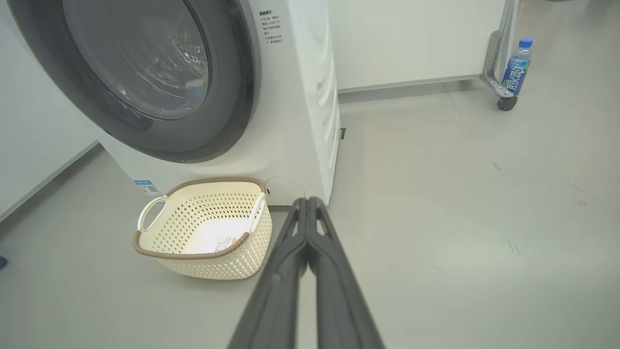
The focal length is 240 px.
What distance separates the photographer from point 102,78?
1.596ft

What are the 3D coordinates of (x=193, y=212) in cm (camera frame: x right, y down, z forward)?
(-31.3, 10.3, 65.4)

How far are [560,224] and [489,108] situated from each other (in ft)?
1.726

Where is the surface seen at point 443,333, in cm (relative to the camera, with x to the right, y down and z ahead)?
(22.7, 26.5, 39.0)

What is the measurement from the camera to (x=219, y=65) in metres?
0.392

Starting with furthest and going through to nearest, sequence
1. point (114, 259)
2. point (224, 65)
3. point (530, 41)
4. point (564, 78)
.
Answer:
point (564, 78) → point (530, 41) → point (114, 259) → point (224, 65)

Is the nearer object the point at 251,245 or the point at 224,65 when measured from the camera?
the point at 224,65

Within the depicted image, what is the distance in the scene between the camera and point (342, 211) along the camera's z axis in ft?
2.063

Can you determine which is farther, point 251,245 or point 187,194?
point 187,194

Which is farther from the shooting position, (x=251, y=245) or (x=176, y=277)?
(x=176, y=277)

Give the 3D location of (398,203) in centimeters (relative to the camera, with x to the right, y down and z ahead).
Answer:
(23.5, 7.6, 61.3)

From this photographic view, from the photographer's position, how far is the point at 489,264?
456mm

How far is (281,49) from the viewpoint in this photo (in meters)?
0.375

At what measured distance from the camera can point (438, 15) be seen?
2.666ft

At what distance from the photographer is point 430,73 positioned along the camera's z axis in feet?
3.090

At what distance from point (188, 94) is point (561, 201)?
89.4 centimetres

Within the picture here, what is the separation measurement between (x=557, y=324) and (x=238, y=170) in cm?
66.7

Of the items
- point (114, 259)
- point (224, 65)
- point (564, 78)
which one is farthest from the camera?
point (564, 78)

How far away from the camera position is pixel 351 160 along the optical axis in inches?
30.94

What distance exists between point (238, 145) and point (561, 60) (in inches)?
57.13

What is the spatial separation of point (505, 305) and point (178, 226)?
72.0 cm

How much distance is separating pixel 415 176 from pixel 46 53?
0.875 m

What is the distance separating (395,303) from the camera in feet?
1.444
